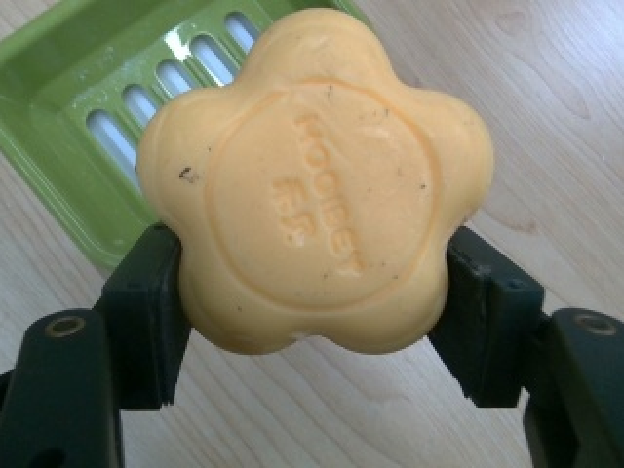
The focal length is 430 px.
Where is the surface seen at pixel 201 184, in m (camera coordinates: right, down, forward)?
(-0.018, -0.008, 0.067)

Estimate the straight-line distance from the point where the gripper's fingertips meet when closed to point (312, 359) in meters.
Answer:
0.079

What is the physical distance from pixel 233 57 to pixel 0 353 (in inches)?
5.84

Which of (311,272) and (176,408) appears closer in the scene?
(311,272)

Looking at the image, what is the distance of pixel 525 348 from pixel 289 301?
1.57 inches

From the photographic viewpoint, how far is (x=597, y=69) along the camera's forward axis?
0.209m

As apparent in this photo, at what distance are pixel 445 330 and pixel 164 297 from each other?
0.054 m

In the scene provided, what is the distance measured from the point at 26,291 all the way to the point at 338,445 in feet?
0.464

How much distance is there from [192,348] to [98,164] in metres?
0.081

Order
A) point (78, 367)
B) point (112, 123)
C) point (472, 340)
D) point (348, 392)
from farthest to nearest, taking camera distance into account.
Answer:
point (348, 392)
point (112, 123)
point (472, 340)
point (78, 367)

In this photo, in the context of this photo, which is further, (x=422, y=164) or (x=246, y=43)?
(x=246, y=43)

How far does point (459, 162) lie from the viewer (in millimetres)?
71

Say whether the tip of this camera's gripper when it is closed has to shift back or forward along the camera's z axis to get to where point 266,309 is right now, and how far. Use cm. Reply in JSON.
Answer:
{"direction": "back", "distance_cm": 4.3}

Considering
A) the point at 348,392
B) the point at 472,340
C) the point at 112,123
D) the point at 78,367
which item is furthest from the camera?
the point at 348,392

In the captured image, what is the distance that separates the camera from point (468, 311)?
0.077m

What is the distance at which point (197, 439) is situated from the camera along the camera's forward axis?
0.169 m

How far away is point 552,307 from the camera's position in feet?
0.639

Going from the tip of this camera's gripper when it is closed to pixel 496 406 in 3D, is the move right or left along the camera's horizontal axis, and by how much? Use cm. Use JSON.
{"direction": "right", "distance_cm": 3.2}

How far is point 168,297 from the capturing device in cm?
7.0

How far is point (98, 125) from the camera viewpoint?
0.156 meters

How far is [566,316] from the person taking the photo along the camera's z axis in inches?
2.76

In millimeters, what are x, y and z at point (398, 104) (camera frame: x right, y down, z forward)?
(14, -20, 68)

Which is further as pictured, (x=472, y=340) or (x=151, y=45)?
(x=151, y=45)

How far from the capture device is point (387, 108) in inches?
2.64

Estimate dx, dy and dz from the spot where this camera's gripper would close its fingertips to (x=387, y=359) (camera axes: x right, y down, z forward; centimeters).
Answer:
(3.1, 4.7, 6.9)

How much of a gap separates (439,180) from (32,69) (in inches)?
5.71

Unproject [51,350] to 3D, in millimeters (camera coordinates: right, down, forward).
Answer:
(-37, 17, 58)
